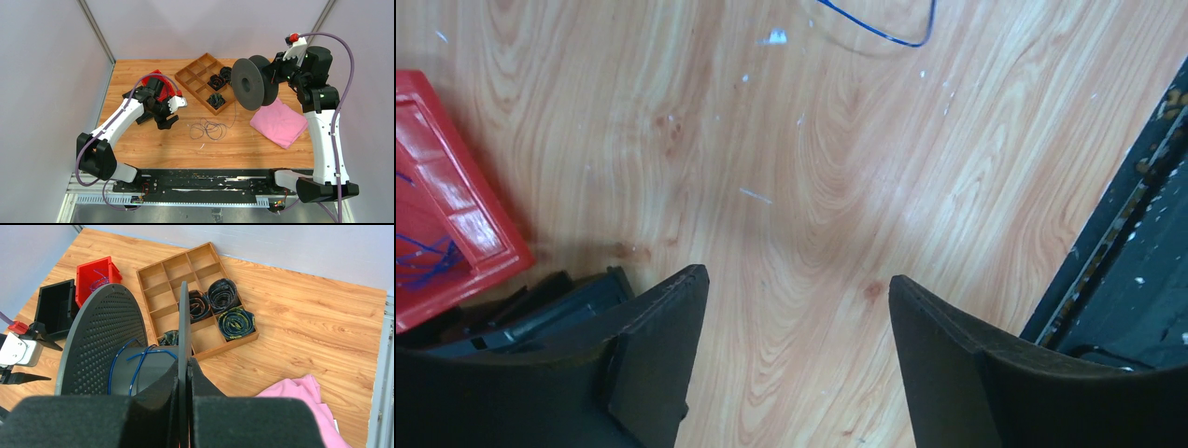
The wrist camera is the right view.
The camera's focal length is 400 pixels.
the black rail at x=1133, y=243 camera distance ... 26.7 centimetres
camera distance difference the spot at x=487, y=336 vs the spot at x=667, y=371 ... 9.6 centimetres
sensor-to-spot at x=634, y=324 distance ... 9.0 centimetres
